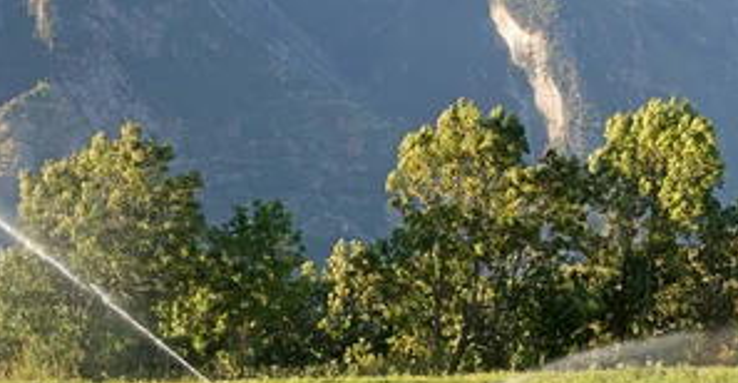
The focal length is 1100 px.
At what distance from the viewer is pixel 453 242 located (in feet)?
166

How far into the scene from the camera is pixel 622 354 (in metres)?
52.5

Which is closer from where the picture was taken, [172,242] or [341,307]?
[172,242]

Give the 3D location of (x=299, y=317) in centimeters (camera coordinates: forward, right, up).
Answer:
(6489, -414, -745)

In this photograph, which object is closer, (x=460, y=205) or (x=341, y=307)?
(x=460, y=205)

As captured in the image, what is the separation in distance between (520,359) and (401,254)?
317 inches

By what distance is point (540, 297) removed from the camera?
55.4 m

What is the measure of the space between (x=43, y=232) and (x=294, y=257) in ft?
38.6

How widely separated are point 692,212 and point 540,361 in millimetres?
9791

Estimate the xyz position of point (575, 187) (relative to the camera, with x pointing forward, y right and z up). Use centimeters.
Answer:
(5191, 954, 14)

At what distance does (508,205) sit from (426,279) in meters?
6.03

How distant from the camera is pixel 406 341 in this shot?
58.3 metres

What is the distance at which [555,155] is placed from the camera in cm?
5144

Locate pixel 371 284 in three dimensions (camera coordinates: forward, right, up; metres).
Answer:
(56.09, 0.11, -4.76)

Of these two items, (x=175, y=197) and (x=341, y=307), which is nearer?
(x=175, y=197)

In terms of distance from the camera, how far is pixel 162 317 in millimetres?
48798

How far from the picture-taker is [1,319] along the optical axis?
46950 mm

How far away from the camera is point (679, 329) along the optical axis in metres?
56.6

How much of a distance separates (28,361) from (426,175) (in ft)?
63.5

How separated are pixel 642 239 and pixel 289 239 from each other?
17172 mm

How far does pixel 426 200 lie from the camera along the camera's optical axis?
168ft
